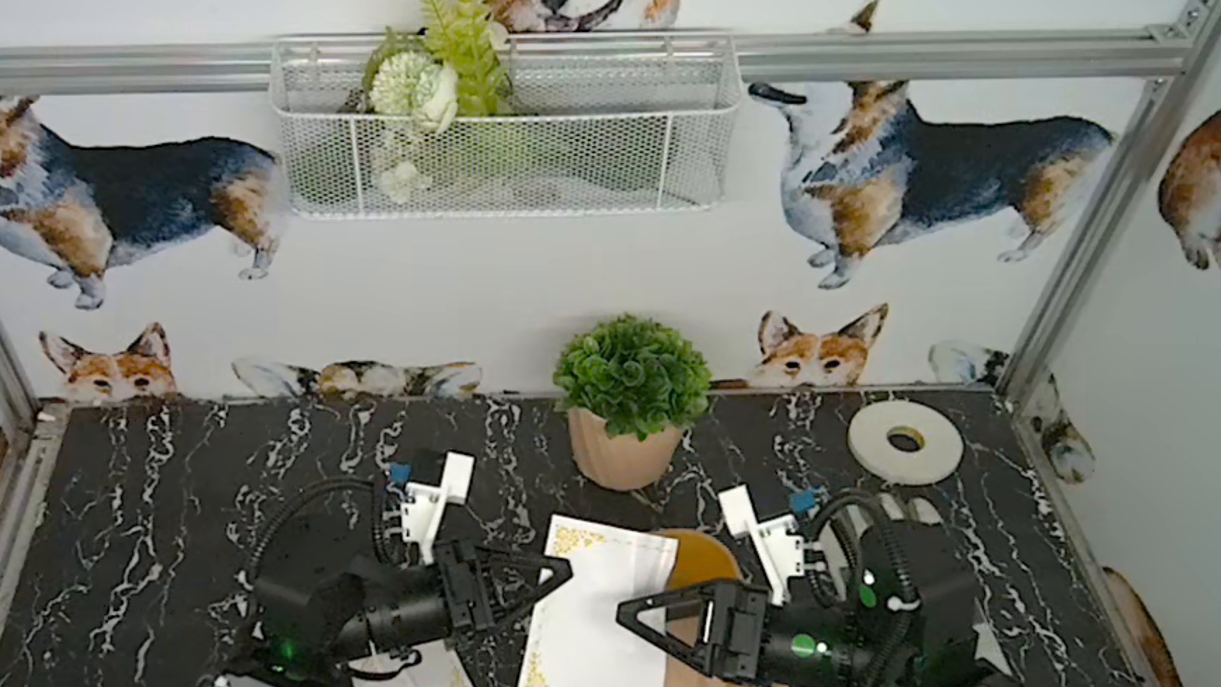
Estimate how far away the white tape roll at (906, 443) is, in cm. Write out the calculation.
Physical size: about 12.9 cm
Opposite edges: (848, 443), (964, 443)
Size in the image = 964 - 848 = 116 px
Focal length: about 1050 px
Distance = focal length * physical size / size in the image = 1050 * 12.9 / 116 = 116.8 cm
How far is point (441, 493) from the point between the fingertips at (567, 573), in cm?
11.2
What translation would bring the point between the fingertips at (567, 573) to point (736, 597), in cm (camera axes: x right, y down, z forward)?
10.8, 1.0, -7.6
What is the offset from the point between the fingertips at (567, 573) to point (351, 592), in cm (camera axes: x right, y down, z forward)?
-15.1, 0.5, -8.9
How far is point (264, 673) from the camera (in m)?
0.691
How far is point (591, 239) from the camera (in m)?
1.117
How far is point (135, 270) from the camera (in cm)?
112.9
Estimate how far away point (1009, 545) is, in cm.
110.6
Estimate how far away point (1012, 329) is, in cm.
120.9
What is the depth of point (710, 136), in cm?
98.2
